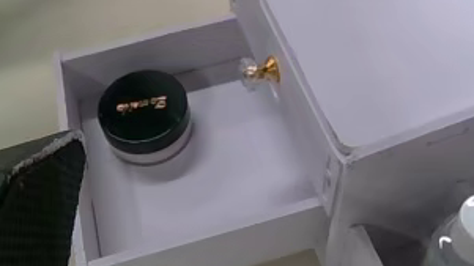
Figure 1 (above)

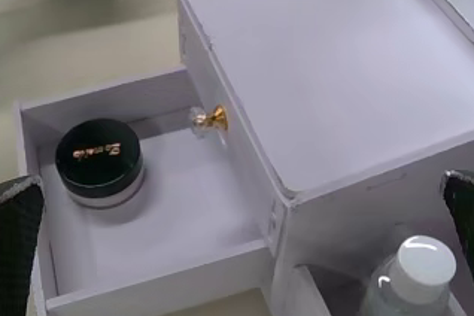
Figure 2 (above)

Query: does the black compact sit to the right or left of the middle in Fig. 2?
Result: left
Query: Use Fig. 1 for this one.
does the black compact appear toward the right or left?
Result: left
